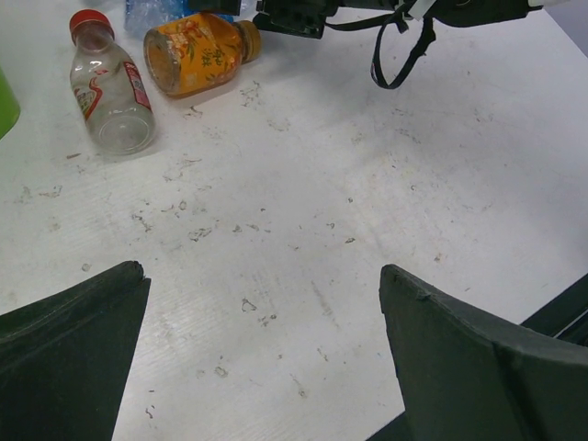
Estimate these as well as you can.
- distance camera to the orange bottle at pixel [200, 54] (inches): 15.0
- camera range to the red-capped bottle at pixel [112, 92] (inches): 13.1
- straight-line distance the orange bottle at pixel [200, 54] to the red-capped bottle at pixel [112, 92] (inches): 3.7
